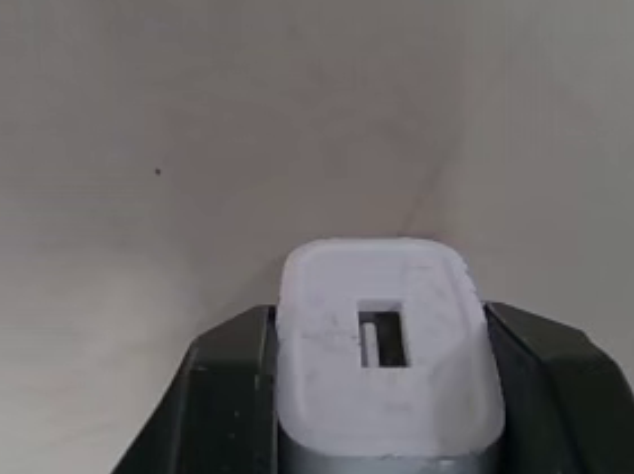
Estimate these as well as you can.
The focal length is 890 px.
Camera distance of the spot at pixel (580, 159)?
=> 10cm
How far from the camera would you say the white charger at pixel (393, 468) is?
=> 8cm
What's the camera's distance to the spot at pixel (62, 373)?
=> 12cm
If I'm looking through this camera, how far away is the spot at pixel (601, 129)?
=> 10cm
